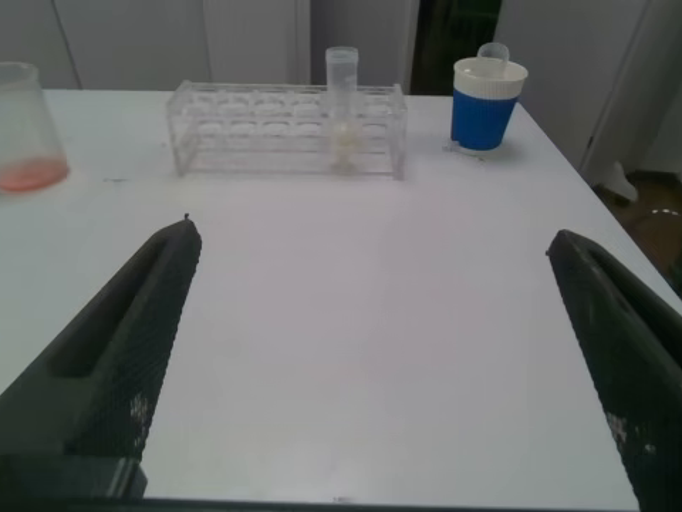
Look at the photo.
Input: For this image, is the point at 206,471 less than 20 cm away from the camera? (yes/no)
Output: no
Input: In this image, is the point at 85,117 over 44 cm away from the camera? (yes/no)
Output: yes
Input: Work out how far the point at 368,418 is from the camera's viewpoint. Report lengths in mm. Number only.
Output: 273
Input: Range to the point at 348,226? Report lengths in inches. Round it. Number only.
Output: 16
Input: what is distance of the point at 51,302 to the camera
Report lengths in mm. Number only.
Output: 339
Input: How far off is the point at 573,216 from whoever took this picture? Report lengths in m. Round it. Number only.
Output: 0.44
